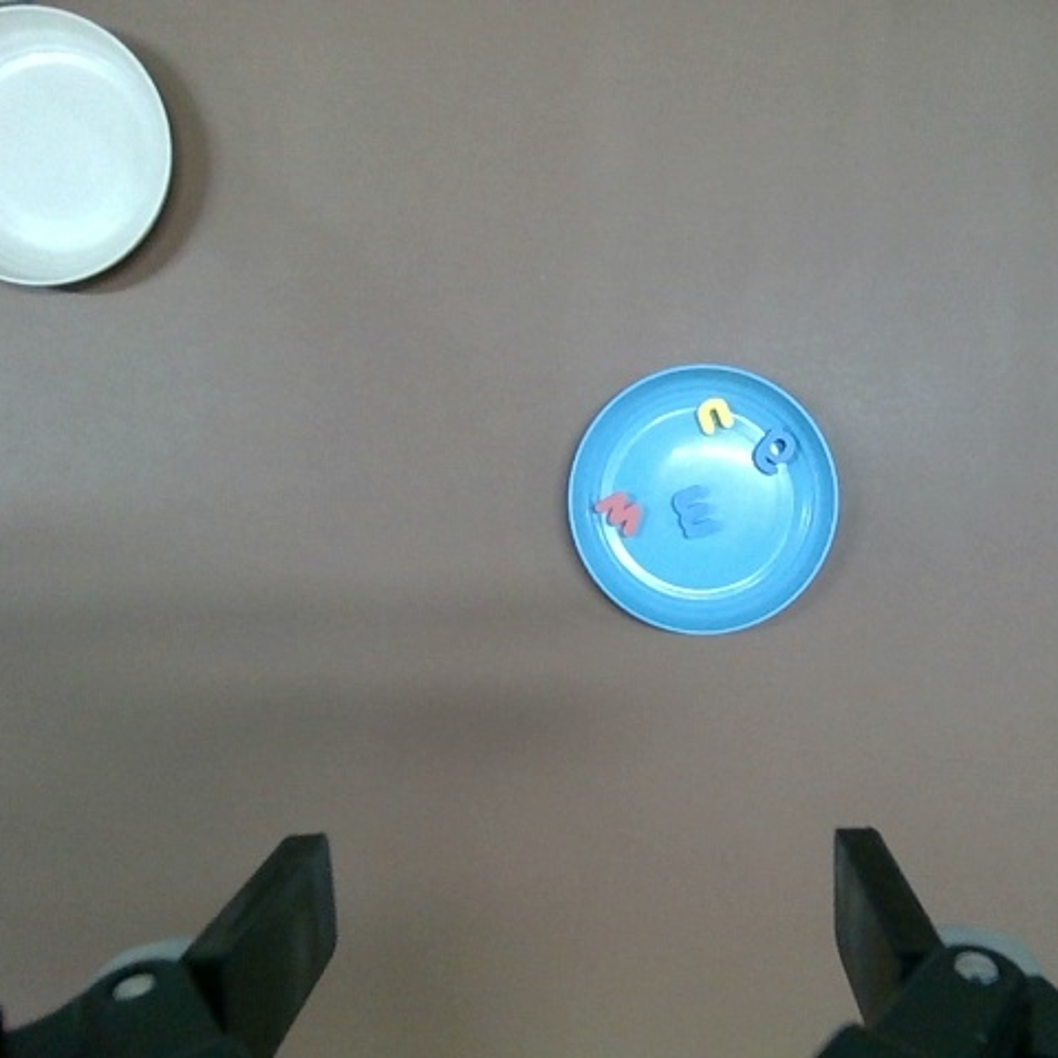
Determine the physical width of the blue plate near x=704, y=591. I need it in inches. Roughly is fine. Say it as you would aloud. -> eight inches
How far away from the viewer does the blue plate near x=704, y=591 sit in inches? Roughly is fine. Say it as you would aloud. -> twenty-five inches
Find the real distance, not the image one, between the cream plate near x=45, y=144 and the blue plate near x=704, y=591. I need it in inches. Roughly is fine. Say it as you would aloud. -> twenty-four inches
